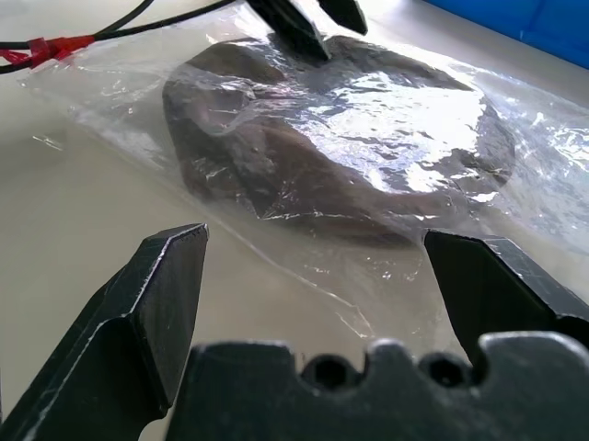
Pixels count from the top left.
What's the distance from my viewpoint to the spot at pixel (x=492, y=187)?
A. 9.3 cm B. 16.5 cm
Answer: B
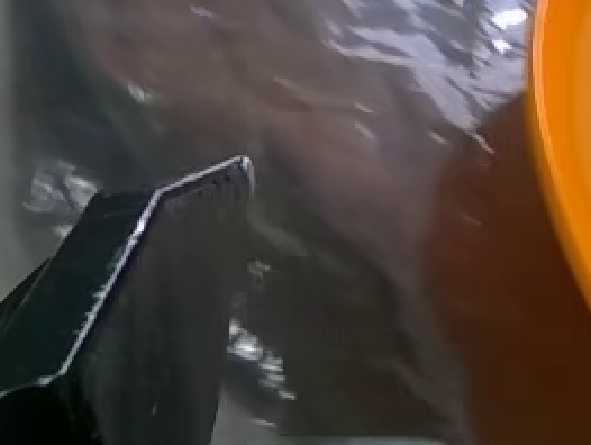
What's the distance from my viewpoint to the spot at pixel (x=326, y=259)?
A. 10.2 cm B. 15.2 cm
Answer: B
